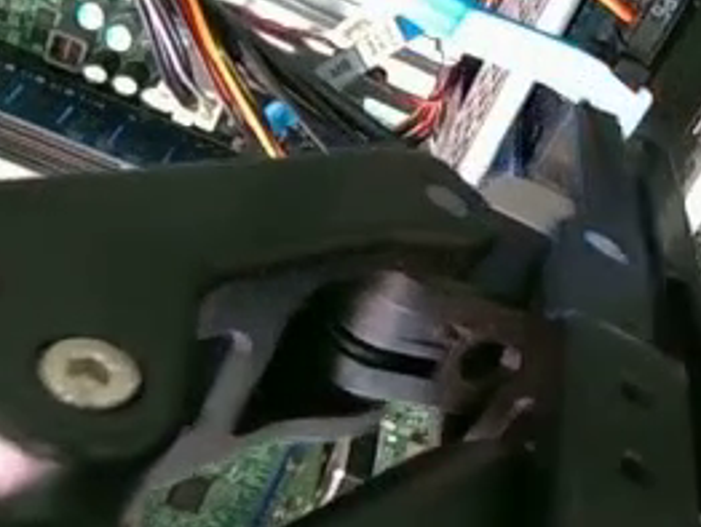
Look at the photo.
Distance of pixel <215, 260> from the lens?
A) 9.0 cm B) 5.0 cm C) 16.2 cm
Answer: A
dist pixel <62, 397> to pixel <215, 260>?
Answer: 2.1 cm
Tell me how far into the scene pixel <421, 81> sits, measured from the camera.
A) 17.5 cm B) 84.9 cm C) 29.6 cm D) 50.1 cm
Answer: C
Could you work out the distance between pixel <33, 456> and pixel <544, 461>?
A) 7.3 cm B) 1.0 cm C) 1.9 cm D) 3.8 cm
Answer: D
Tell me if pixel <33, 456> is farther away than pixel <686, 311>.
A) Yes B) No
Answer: B
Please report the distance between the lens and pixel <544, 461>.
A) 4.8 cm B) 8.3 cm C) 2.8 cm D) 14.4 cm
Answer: B
